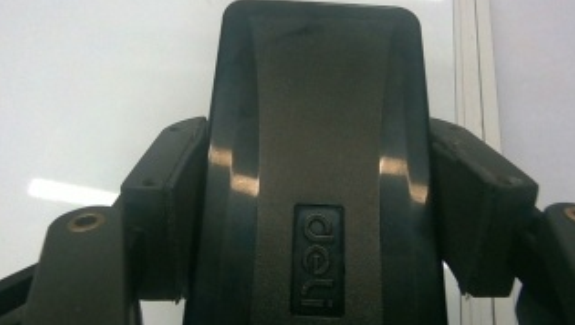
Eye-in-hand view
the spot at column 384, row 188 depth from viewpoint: 8 cm.
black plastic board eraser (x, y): column 316, row 179
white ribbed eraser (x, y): No white ribbed eraser in view.
